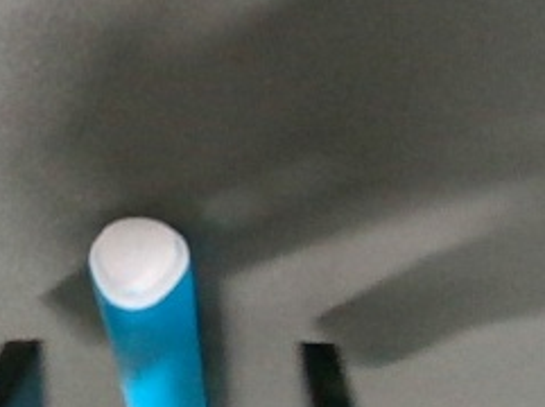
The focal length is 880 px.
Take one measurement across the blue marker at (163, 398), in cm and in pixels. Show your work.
Physical size ≈ 1.4 cm
Opposite edges: (126, 405), (204, 391)
Size in pixels = √((204 - 126)² + (405 - 391)²) = 79 px
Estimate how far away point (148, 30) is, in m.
0.11
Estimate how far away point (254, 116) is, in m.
0.12
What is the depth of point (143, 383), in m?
0.14
